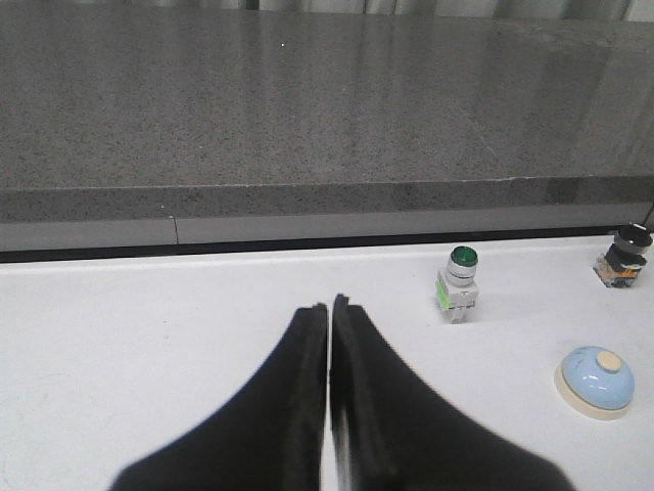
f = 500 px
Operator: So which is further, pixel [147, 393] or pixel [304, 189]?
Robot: It's pixel [304, 189].
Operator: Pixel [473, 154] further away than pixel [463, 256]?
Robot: Yes
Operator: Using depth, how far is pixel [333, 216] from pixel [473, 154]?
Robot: 182 mm
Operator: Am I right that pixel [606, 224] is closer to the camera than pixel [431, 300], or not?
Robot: No
